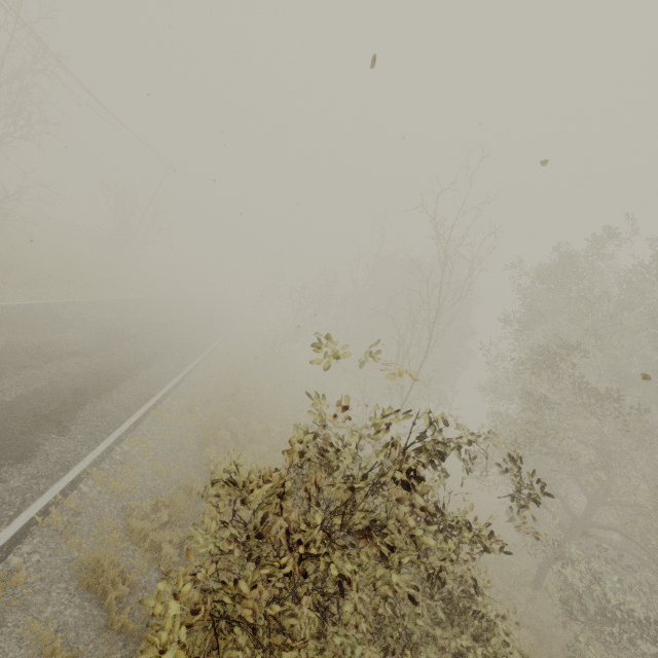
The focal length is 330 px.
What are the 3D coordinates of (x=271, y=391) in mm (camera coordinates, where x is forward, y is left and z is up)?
(20766, 3602, -3926)

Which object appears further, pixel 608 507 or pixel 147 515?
pixel 608 507

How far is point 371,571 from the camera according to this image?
14.3ft

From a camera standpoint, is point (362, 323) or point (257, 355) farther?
point (362, 323)

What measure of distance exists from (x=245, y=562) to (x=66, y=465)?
521 cm

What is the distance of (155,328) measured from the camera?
67.4ft

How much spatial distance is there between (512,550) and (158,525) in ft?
54.0

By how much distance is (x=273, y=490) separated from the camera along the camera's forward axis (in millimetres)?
2838

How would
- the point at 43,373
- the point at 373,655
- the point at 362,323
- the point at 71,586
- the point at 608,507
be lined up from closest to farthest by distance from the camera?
the point at 373,655
the point at 71,586
the point at 43,373
the point at 608,507
the point at 362,323

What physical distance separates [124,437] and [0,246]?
1806cm

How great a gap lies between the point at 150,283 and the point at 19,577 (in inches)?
1356

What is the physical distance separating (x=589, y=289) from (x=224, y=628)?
52.3ft

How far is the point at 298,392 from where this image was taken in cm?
2392

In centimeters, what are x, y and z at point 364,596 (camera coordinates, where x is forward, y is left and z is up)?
(405, -44, -330)

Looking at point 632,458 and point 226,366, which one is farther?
point 226,366

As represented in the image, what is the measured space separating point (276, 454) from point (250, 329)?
3052 centimetres

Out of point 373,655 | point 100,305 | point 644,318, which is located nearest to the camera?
point 373,655

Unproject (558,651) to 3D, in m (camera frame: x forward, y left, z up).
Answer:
(10.53, -7.36, -10.32)

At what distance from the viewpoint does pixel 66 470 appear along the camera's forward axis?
741 centimetres

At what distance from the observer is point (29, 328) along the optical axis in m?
12.4

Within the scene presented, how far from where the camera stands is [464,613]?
5926 mm

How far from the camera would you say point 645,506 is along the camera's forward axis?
10859 mm

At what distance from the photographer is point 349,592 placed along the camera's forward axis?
392 cm
